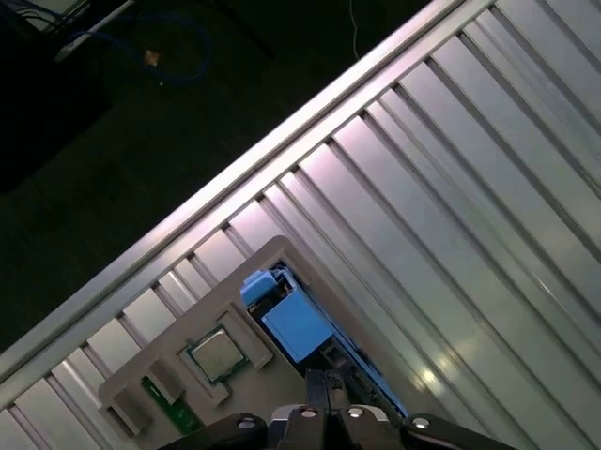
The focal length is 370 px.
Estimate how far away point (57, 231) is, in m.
1.111
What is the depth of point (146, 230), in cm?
111.4
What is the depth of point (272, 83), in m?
1.146
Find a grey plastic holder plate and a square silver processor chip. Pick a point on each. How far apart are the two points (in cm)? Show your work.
Grey plastic holder plate: at (266, 383), depth ≈ 30.9 cm
Square silver processor chip: at (218, 355), depth ≈ 29.8 cm
Offset across the image ≈ 4.6 cm
Depth offset = 30.9 - 29.8 = 1.1 cm
Total distance = √(offset across the image² + depth offset²) = √(4.6² + 1.1²) = 4.7 cm
